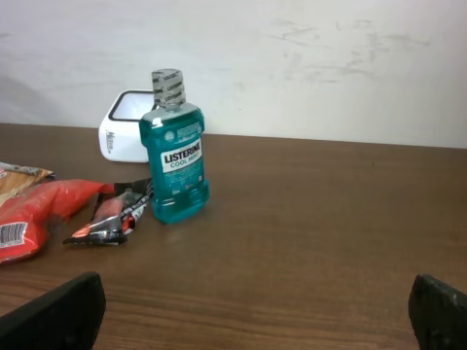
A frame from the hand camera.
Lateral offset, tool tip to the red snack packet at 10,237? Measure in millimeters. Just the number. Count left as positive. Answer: +230
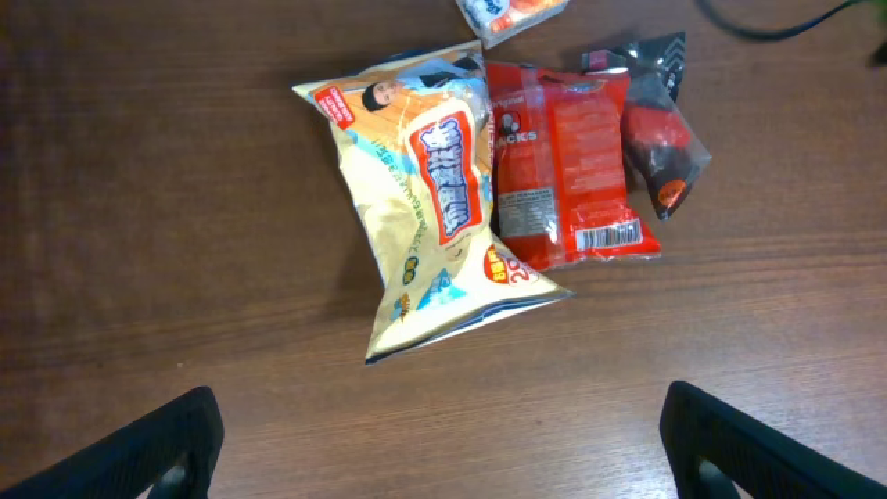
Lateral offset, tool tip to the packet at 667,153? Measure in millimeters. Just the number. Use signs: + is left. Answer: -163
